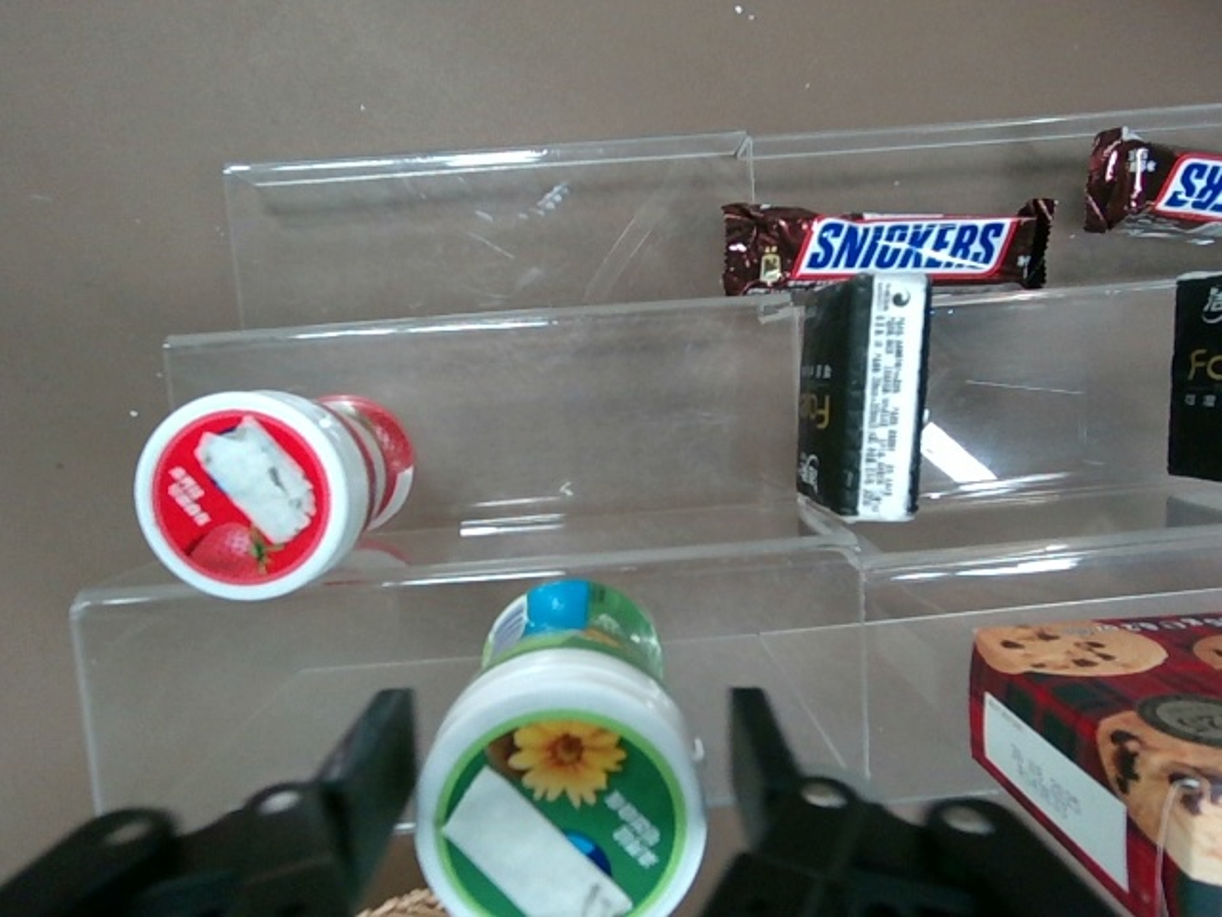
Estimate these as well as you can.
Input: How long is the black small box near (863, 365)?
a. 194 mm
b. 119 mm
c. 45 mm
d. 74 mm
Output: d.
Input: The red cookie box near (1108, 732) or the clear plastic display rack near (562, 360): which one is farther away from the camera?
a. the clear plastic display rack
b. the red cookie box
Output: a.
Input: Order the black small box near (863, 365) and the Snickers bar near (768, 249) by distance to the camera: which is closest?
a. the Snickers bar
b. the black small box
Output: b.
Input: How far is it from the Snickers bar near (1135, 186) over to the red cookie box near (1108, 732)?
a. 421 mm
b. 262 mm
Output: b.
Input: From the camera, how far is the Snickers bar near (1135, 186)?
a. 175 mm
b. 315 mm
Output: b.
